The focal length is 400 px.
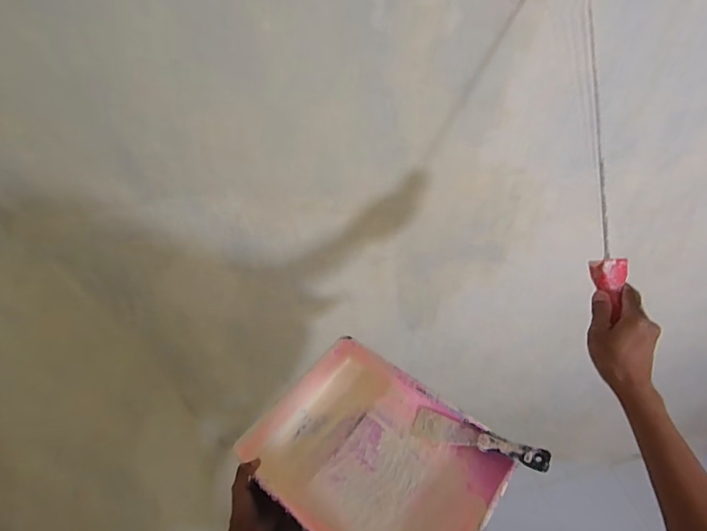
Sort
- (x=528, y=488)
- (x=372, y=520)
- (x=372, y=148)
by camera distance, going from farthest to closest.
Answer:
(x=528, y=488) → (x=372, y=148) → (x=372, y=520)

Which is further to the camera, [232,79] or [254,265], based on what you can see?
[254,265]

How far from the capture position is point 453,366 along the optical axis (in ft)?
4.646

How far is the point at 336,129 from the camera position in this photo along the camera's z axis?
0.763m

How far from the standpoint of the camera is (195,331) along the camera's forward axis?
1.290 meters

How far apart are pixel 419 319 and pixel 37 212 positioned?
39.46 inches

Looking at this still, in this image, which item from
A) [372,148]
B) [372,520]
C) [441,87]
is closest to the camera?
[372,520]

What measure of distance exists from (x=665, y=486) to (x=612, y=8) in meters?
0.691

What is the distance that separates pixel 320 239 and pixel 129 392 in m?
0.804

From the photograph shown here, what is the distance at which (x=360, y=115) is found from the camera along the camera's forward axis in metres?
0.747

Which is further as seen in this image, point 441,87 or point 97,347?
point 97,347

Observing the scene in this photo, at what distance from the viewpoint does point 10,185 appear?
87.3 centimetres

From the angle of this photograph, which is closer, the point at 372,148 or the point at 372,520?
the point at 372,520

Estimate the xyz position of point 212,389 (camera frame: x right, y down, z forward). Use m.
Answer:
(-0.486, 0.428, 1.379)

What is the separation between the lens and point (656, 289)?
110.1cm

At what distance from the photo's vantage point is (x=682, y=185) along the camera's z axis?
90.2cm

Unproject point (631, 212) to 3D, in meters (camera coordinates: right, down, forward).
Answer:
(0.652, -0.124, 0.939)

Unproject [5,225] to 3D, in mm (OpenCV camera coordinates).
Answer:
(-768, -88, 884)

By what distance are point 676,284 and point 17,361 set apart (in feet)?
5.615

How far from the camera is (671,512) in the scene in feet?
1.209

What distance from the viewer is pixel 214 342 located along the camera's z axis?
4.333ft

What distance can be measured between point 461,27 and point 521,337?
1126 mm

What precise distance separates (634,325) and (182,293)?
3.579 feet
